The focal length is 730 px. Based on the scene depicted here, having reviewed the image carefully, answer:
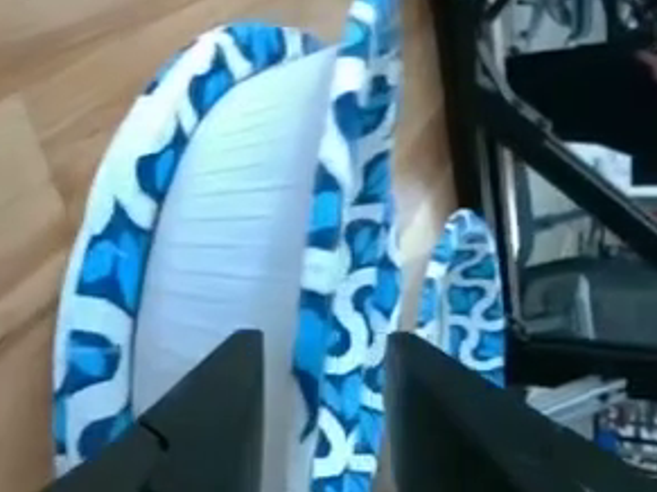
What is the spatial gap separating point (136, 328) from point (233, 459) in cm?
7.5

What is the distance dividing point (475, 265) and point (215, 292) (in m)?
0.35

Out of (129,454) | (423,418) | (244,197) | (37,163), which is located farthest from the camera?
(37,163)

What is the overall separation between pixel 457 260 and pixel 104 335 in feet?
1.13

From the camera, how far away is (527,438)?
74 millimetres

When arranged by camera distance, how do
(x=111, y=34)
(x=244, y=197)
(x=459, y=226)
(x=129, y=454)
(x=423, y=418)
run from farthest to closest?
(x=459, y=226)
(x=111, y=34)
(x=244, y=197)
(x=423, y=418)
(x=129, y=454)

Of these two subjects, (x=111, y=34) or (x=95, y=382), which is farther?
(x=111, y=34)

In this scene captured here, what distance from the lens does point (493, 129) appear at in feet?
1.66

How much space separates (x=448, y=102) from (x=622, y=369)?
244 mm

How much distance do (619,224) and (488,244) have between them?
113mm

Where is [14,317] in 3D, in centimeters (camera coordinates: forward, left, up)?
(18.1, 8.0, -1.8)

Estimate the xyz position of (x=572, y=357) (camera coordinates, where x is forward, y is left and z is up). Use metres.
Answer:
(0.582, -0.187, -0.086)

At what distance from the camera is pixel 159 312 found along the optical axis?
0.14m

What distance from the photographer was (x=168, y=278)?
0.452 feet

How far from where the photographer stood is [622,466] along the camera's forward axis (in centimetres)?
7.0

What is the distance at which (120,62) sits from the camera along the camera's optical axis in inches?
8.39

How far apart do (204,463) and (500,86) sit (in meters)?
0.46

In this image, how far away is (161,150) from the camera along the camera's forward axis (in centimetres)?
14.9

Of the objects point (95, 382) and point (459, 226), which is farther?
point (459, 226)

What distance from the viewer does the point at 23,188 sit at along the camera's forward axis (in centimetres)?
18.2

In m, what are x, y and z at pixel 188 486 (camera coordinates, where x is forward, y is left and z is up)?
(0.061, 0.012, -0.020)

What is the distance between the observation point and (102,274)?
13.9cm

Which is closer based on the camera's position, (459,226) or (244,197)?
(244,197)
